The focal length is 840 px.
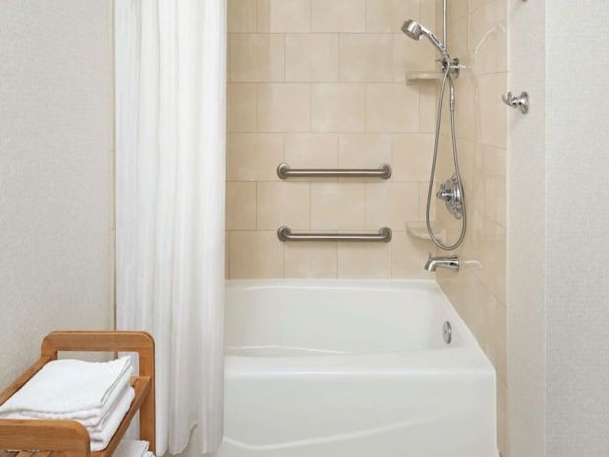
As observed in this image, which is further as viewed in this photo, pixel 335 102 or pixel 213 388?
pixel 335 102

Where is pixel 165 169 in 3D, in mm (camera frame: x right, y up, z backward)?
(-383, 162, -2323)

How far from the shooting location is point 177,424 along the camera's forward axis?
2.36 meters

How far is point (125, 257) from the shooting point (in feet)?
7.66

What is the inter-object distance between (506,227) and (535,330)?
0.36m

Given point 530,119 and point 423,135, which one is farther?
point 423,135

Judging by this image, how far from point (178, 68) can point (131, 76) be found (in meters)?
0.13

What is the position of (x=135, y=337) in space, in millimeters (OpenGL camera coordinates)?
(-344, -223, -1721)

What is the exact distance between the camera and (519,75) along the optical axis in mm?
2139

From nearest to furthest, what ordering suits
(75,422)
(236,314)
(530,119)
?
(75,422)
(530,119)
(236,314)

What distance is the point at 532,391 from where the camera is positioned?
2.06m

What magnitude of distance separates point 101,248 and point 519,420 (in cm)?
120

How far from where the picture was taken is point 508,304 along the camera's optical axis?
226 cm

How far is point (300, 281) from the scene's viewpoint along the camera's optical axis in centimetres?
356

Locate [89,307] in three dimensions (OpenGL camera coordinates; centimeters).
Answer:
(-56, -20, -220)

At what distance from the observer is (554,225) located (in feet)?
6.46

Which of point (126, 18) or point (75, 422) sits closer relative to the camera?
point (75, 422)

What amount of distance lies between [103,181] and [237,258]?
4.37 ft

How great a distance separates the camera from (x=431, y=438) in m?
2.40

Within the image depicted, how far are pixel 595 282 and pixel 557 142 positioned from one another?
1.12 feet

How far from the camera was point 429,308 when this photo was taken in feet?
11.0

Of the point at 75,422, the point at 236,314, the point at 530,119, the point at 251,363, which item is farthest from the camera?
the point at 236,314

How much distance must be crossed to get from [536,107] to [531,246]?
1.11ft
